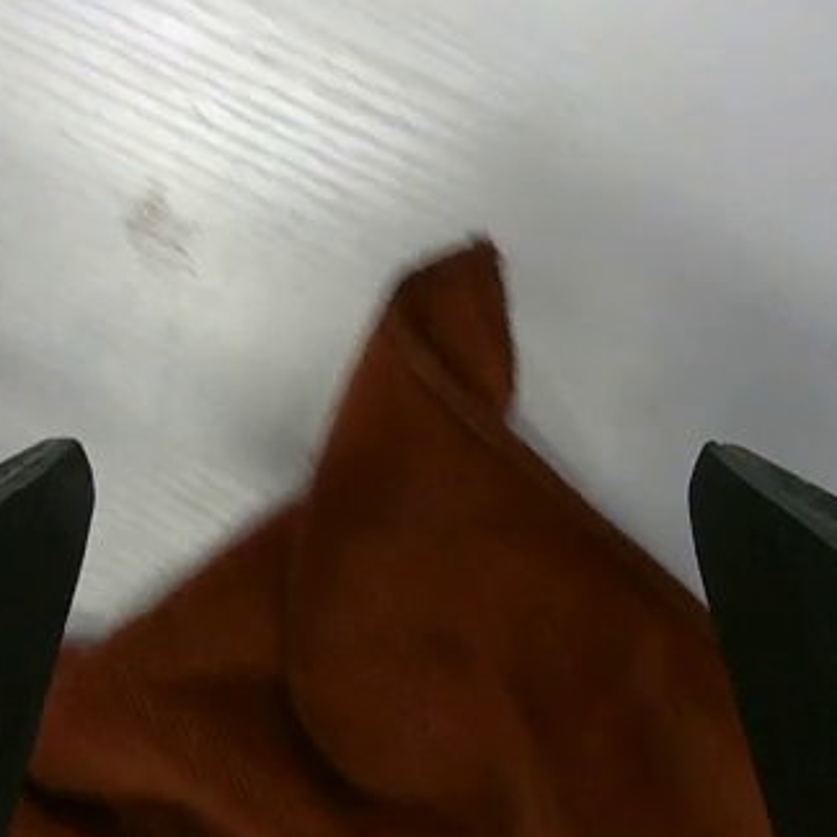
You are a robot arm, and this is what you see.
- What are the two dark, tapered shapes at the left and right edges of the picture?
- They are the jaws of the gripper.
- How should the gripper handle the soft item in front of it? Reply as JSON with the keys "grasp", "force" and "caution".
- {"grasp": "pinch a raised fold or the pointed corner between the jaws", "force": "gentle but firm enough that it does not slip", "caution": "lift slowly, and avoid pressing the jaws hard into the surface below"}
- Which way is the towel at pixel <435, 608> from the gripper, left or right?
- Right
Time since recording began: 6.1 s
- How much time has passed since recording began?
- 6.1 seconds have passed since recording began.
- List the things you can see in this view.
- fabric, pale surface, two gripper jaws
